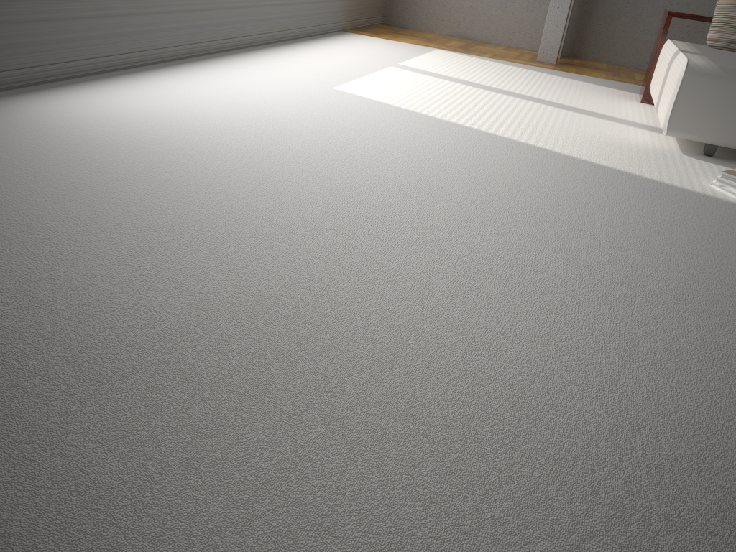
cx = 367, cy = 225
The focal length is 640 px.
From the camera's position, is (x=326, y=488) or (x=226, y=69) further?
(x=226, y=69)

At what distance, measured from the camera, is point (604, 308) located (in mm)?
1835

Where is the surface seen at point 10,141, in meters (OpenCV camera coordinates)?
(-1.38, -0.32, 2.45)

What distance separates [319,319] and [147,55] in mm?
3010

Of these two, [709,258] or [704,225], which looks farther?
[704,225]

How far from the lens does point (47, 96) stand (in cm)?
308

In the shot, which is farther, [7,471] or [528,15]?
[528,15]

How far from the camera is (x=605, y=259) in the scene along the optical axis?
2.16 meters

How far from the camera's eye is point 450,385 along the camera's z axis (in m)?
1.41

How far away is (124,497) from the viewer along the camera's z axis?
40.5 inches

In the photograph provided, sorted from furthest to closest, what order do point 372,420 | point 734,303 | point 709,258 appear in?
point 709,258 > point 734,303 > point 372,420

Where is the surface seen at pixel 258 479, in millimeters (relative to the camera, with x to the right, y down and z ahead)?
(-190, 439, 1098)

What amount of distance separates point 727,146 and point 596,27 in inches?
161

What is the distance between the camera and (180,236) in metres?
1.90

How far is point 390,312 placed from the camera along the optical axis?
1.66m

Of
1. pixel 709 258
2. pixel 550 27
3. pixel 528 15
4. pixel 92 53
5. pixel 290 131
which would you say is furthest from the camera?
pixel 528 15

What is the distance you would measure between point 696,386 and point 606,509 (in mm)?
552

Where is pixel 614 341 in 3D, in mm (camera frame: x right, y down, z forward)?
(648, 307, 1673)

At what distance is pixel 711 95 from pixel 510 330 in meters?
2.65

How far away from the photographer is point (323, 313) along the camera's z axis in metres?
1.61

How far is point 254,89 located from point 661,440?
306cm

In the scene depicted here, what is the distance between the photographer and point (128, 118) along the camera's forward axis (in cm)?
293

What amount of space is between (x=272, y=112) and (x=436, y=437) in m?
2.43
